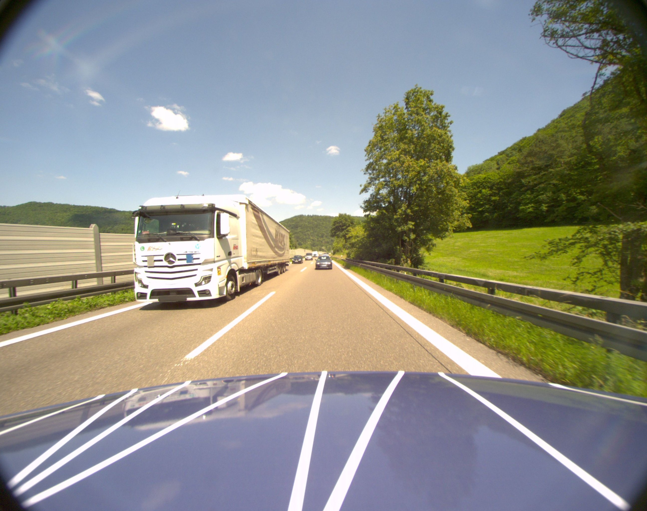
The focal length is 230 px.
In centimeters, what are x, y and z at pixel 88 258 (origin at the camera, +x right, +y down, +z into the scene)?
(-1048, 2, 1007)

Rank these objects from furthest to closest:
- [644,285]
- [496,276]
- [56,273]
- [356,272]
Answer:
[496,276], [356,272], [56,273], [644,285]

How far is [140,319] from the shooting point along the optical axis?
6.31 meters

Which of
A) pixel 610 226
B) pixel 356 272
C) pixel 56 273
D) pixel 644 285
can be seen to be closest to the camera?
pixel 644 285

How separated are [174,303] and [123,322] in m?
1.22

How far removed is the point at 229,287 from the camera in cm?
789

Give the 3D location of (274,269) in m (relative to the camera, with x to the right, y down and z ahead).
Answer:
(-3.46, 0.80, 15.77)

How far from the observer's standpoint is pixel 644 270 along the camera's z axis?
574cm

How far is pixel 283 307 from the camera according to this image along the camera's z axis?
23.8ft

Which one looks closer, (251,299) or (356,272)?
(251,299)

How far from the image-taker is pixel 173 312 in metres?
7.02

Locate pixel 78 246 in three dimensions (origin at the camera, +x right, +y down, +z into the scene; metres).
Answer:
(-10.59, -0.51, 9.77)

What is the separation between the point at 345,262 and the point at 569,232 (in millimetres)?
57841

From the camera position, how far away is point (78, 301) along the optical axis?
6906 mm

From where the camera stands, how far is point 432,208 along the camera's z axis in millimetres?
20597

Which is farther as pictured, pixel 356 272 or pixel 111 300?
pixel 356 272

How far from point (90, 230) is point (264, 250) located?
7.67 meters

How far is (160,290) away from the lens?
260 inches

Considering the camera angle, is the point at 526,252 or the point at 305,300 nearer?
the point at 305,300

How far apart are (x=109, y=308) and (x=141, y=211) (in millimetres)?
3435

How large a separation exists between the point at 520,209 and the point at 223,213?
97053mm

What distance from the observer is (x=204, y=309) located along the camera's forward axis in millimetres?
7272

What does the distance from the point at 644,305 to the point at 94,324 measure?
1381 cm
